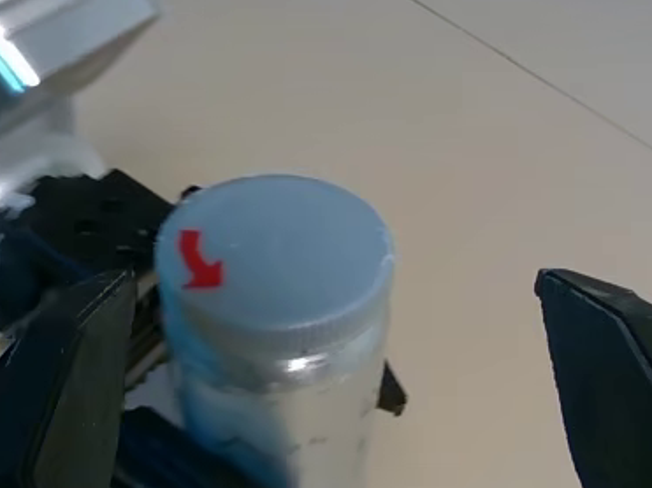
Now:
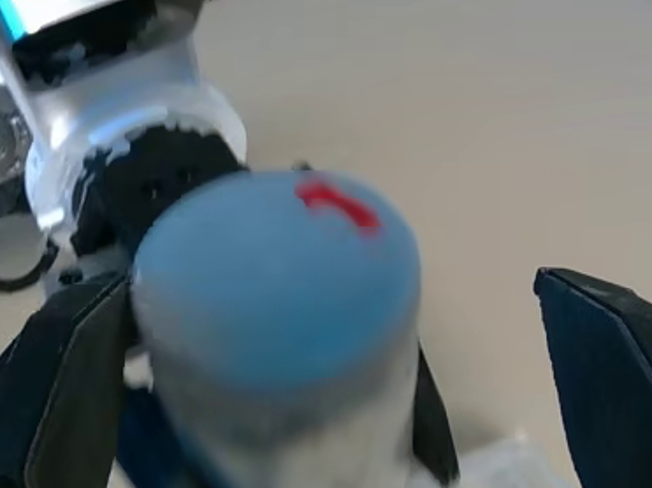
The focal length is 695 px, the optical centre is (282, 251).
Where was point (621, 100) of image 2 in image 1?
[444, 130]
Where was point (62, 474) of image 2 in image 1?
on the gripper
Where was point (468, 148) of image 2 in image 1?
[297, 172]
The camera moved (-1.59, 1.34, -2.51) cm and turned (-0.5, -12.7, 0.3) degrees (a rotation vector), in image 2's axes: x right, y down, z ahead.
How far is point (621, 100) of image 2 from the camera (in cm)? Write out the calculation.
In image 1: (444, 130)
Lens distortion: small
Corrected for the turn = (444, 130) rotated by (0.5, 12.7, -0.3) degrees = (618, 112)
Parallax in y = 112 - 100 = 12 px
Pixels from centre = 112 - 251 = -139 px
Depth = (focal length × move down - pixels from centre × move ahead) / parallax = (695 × 1.34 - (-139) × (-2.51)) / 12 = (931.3 - 348.89) / 12 = 582.41 / 12 = 48.5 cm
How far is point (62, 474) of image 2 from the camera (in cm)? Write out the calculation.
In image 1: it moves with the camera, so can't triangulate
Depth ≈ 8.9 cm
